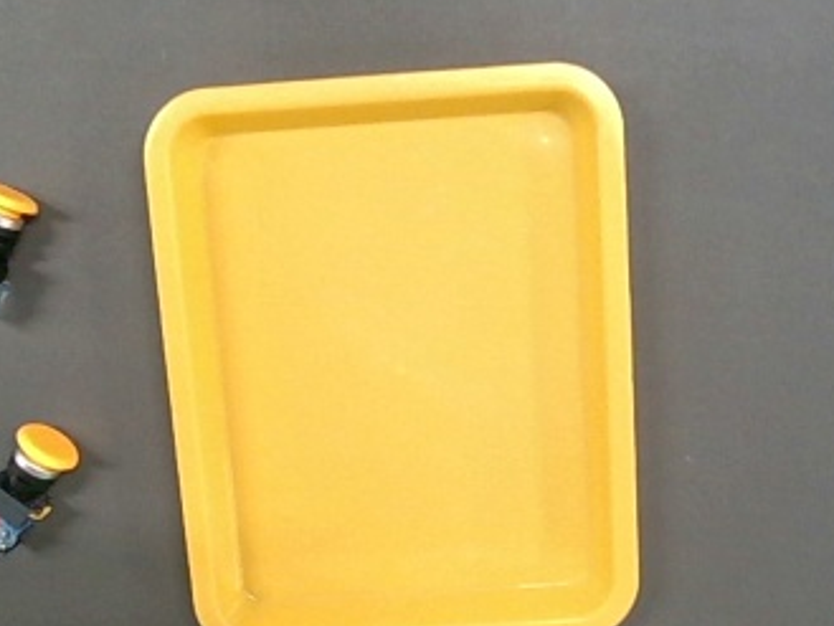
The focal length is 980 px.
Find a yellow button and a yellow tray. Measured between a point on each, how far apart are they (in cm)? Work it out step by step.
Yellow button: at (39, 442), depth ≈ 58.0 cm
Yellow tray: at (394, 249), depth ≈ 57.6 cm
Offset in the image plane ≈ 23.9 cm
Depth offset = 58.0 - 57.6 = 0.4 cm
Total distance = √(offset in the image plane² + depth offset²) = √(23.9² + 0.4²) = 23.9 cm
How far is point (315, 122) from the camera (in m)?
0.560
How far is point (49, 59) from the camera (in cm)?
56.5
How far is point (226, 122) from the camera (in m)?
0.553
